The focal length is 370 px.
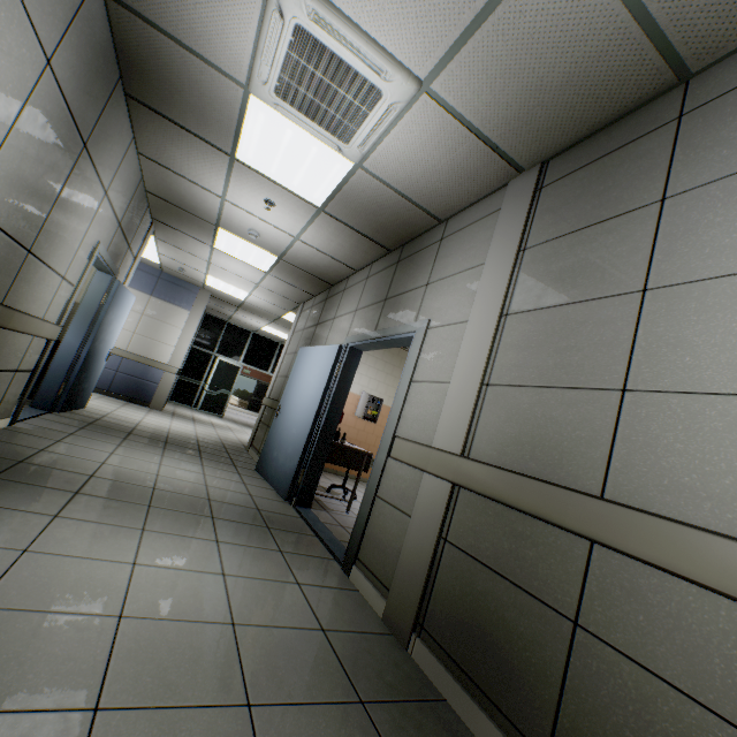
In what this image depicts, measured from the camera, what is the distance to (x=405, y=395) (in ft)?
10.2

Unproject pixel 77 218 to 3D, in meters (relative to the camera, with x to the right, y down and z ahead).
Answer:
(-2.75, -1.42, 3.48)

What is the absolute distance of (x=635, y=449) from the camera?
1.50 meters

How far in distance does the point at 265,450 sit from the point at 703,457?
513cm

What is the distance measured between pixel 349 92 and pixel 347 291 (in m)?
3.18

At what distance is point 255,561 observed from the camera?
8.52 feet

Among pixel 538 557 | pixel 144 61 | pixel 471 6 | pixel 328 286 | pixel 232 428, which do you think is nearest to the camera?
pixel 538 557

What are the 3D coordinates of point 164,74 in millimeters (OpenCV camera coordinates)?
(-1648, -2372, 2971)

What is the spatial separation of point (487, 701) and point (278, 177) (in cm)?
436

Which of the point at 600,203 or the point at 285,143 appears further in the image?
the point at 285,143

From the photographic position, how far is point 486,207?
3105mm

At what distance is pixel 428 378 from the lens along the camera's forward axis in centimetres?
293

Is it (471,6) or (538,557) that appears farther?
(471,6)

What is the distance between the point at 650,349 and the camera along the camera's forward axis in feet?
5.21

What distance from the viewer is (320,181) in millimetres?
3664

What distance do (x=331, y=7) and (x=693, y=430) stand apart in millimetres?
2761

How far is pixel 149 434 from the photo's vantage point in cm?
580

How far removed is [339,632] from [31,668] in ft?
4.44

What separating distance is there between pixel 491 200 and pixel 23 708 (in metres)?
3.75

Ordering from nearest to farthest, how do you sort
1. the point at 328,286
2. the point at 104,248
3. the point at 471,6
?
1. the point at 471,6
2. the point at 104,248
3. the point at 328,286

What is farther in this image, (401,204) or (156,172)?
(156,172)

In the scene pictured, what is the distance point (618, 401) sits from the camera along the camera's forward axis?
1620 millimetres

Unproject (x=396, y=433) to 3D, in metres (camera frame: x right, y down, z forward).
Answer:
(0.23, 0.54, 3.04)
